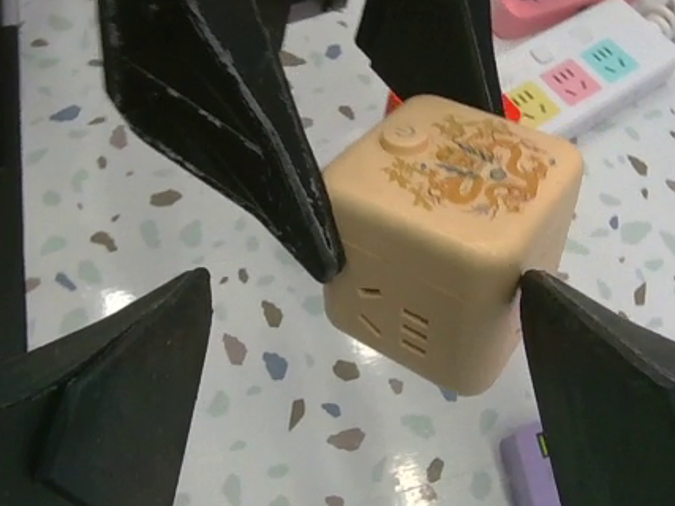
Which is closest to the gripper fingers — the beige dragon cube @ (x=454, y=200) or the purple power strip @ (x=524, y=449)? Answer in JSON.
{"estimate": "beige dragon cube"}
